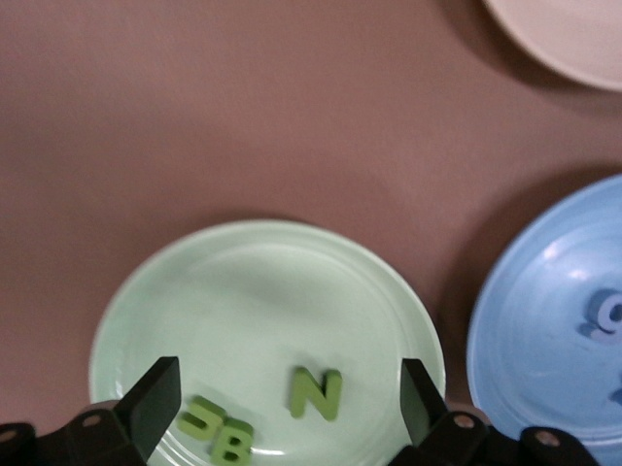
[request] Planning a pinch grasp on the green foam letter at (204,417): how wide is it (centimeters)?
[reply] 2.3 cm
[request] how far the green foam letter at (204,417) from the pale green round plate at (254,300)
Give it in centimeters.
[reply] 8.1 cm
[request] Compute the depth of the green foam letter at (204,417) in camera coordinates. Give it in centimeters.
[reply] 23.1 cm
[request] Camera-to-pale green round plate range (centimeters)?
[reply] 22.3 cm
